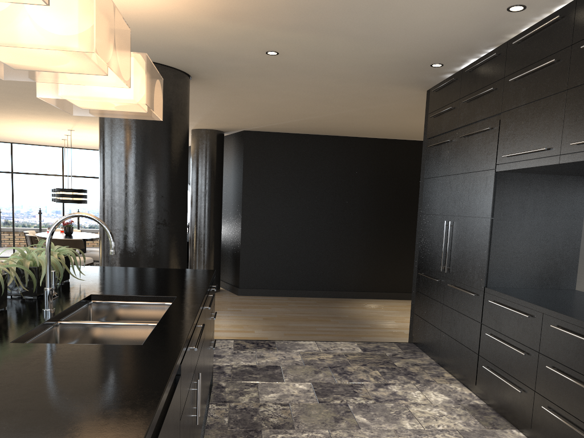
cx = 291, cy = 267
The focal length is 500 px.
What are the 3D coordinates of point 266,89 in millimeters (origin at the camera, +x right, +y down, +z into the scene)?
(-270, -1848, 5243)

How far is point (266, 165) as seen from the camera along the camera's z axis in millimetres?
8298

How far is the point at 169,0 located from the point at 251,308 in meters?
5.01

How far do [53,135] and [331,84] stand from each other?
7384 millimetres

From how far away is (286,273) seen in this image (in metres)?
8.55

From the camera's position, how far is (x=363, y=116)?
6530 millimetres

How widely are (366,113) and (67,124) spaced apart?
5168 millimetres

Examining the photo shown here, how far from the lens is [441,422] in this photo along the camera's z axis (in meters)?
3.22

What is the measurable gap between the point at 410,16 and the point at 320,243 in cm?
557

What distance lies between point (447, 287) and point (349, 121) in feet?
11.4

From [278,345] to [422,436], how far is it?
2.04 meters

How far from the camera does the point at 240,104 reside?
19.9ft

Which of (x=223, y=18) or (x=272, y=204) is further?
(x=272, y=204)

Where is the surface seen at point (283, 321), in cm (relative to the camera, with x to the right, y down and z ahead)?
(-12, 73, 675)

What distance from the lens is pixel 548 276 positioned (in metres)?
3.65

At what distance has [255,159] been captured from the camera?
8.27 meters

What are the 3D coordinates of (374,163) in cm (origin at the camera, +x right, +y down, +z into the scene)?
(139, -174, 846)

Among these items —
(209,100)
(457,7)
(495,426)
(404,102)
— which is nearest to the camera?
(457,7)

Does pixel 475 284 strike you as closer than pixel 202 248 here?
Yes

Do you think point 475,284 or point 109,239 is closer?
point 109,239

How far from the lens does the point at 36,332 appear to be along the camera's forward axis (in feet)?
6.08

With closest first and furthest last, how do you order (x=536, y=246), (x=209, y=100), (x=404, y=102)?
(x=536, y=246) < (x=404, y=102) < (x=209, y=100)

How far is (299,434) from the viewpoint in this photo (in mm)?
2951
